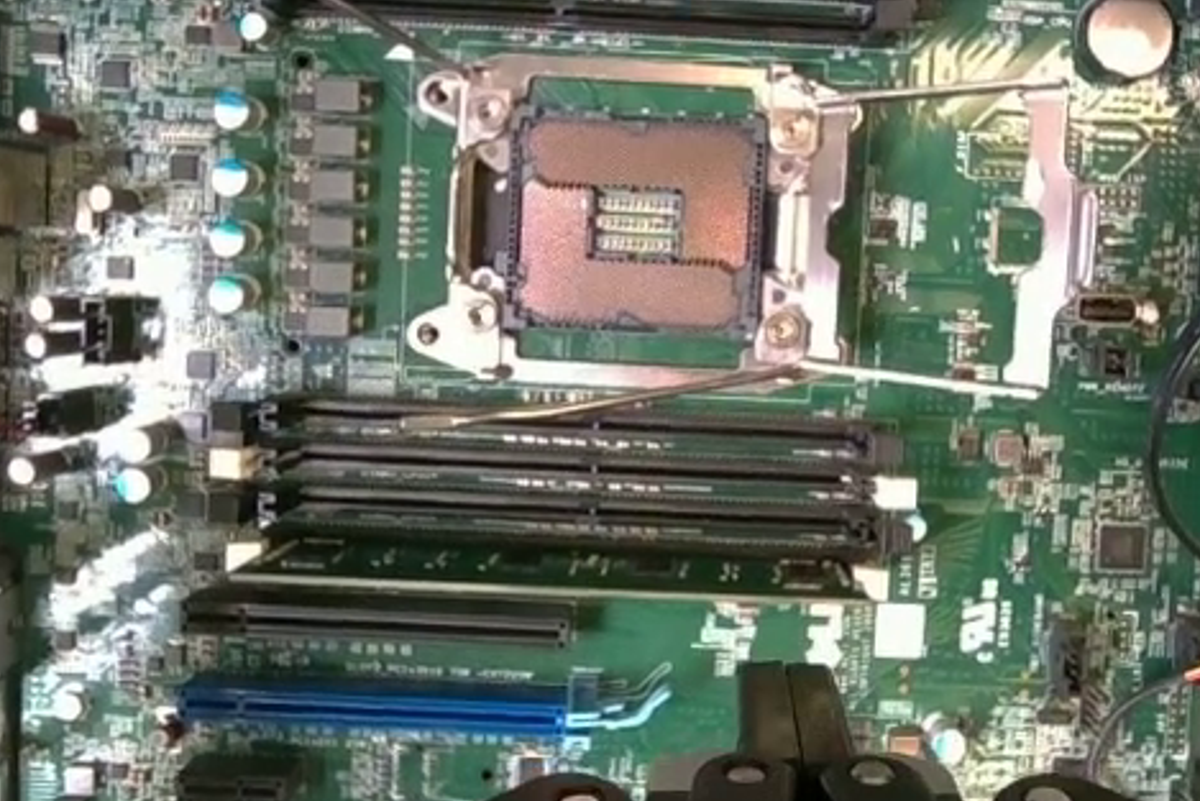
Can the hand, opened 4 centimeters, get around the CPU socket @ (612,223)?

no

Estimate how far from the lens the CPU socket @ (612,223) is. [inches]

9.3 inches.

